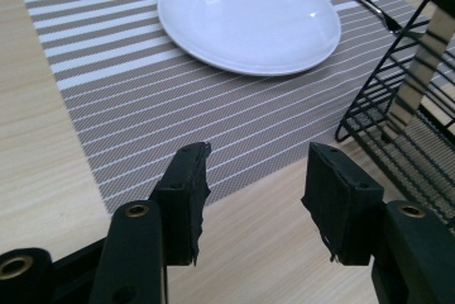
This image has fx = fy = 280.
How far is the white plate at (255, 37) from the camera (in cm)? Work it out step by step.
Actual size ≈ 17.5 cm
Opposite edges: (172, 38), (339, 38)
Size in the image = 339 − 172 = 167 px
Distance from the camera = focal length × actual size / size in the image = 280 × 17.5 / 167 = 29.3 cm
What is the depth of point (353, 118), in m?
0.23
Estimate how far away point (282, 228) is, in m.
0.20
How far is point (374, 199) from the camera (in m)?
0.07
